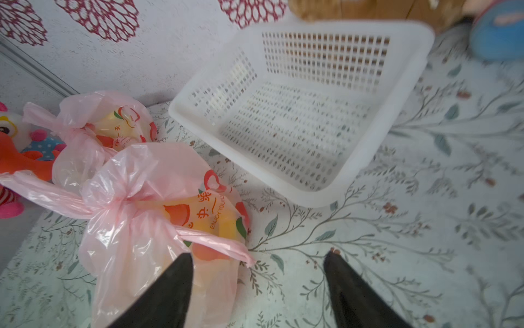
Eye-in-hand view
Relative to my fingertips, how far to the side is the white perforated basket at (293, 101)? Answer in a sentence.
Answer:
For the fingers to line up with the white perforated basket at (293, 101), the hand should shift 7 cm to the right.
Along the tool's up/down axis, how far is the white perforated basket at (293, 101) from the gripper's pointing line? Answer in a sentence.
Answer:
The vertical component of the white perforated basket at (293, 101)'s offset from the gripper axis, in the wrist image, is 2 cm up.
The pink plastic bag at (133, 243), left of the hand or right of it? Answer in a sentence.
Answer:
The pink plastic bag at (133, 243) lies to the gripper's left.
